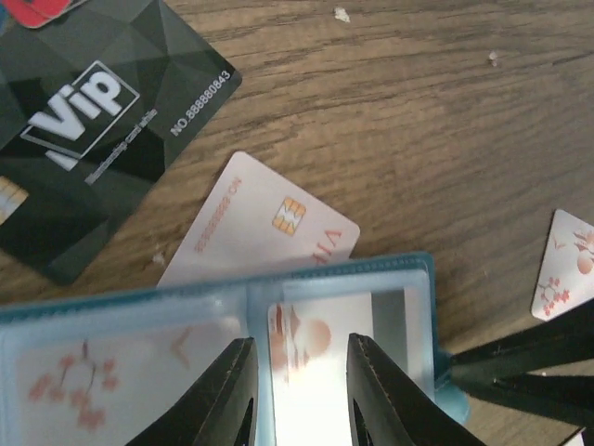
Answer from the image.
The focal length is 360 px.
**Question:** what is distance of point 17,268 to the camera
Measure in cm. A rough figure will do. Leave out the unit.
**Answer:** 10

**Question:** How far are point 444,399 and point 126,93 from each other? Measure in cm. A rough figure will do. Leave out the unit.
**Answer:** 15

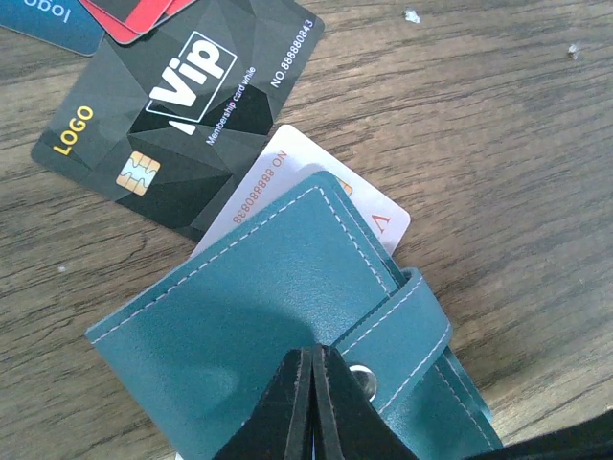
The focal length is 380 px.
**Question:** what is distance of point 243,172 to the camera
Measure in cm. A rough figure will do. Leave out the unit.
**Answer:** 12

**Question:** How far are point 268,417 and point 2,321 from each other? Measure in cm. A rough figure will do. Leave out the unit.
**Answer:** 8

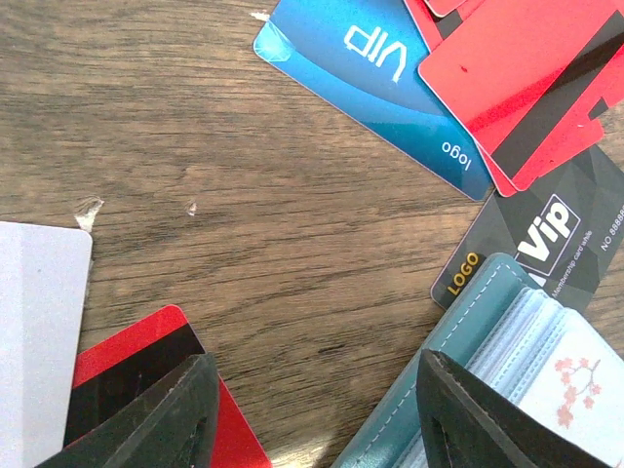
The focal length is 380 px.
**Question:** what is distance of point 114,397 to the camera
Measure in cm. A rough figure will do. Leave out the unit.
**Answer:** 9

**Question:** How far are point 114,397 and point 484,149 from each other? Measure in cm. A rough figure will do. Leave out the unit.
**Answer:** 13

